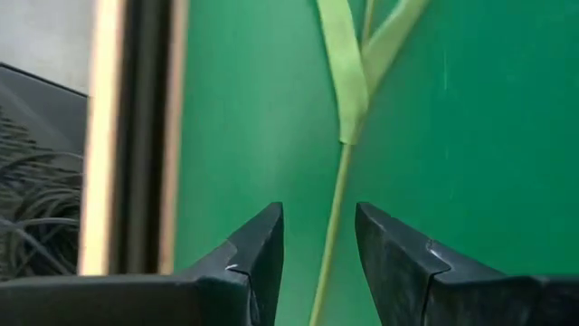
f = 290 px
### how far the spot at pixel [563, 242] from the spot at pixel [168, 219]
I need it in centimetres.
22.0 cm or so.

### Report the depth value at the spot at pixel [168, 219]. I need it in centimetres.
The camera is 16.6 cm from the spot at pixel [168, 219].

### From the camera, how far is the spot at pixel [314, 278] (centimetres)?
I'd estimate 16.4 cm.

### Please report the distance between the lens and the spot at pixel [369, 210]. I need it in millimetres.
It's about 96 mm away.

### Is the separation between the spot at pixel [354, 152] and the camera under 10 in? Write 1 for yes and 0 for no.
1

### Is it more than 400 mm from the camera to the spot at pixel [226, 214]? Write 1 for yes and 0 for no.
0

